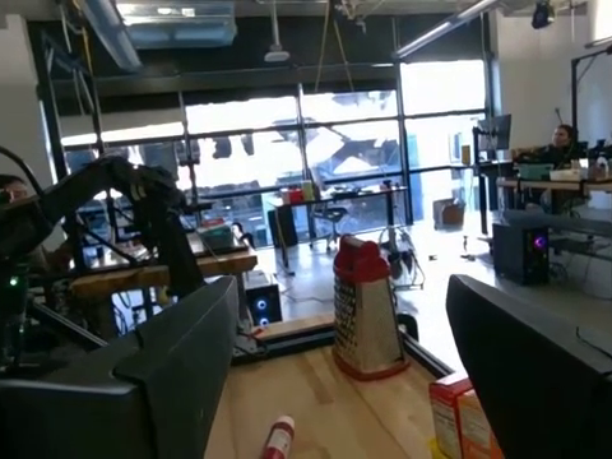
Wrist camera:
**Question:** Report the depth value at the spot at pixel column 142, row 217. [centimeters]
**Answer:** 71.1

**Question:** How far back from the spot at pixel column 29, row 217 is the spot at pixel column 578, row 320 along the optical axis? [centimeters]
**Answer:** 213.4

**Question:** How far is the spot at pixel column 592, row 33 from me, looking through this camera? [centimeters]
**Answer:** 442.9

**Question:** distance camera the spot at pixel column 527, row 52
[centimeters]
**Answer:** 465.3

